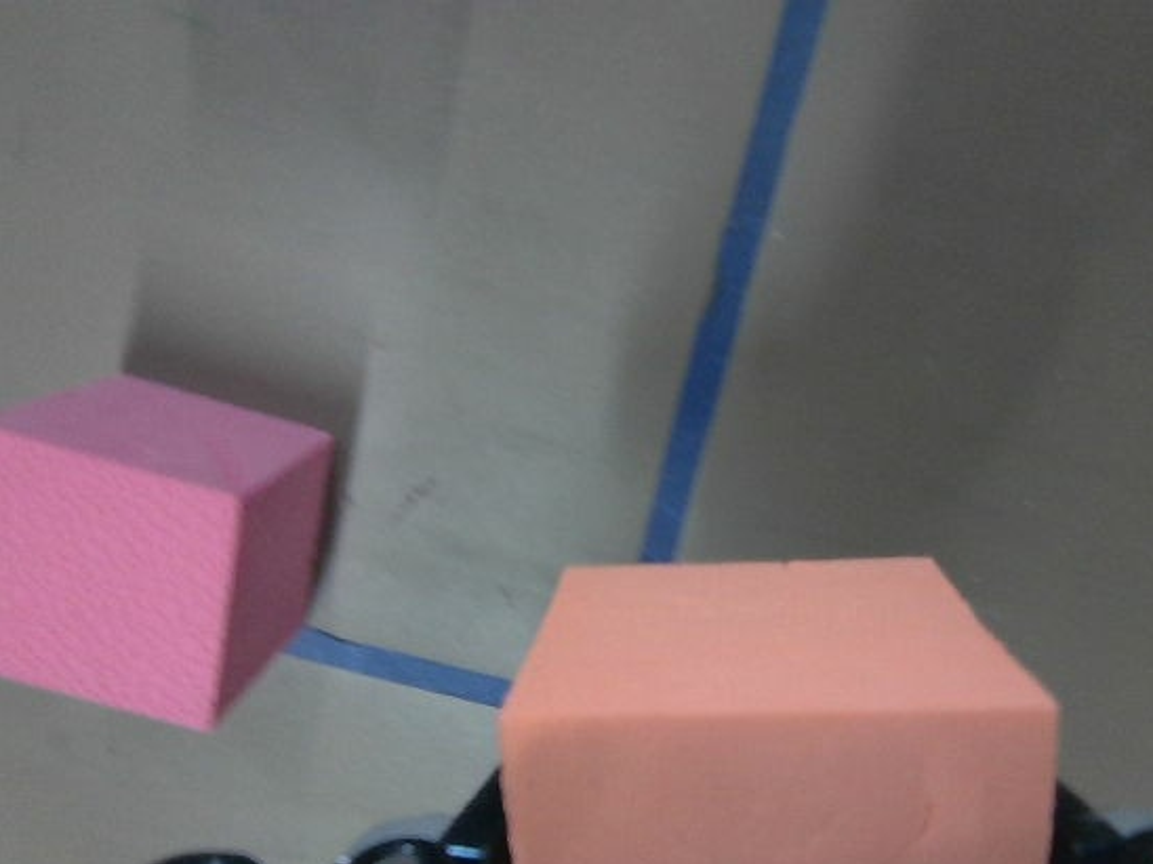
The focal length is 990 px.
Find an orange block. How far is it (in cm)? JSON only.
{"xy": [781, 768], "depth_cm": 11.4}
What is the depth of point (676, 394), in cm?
26.7
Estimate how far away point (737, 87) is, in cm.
24.2
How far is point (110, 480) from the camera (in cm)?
21.5
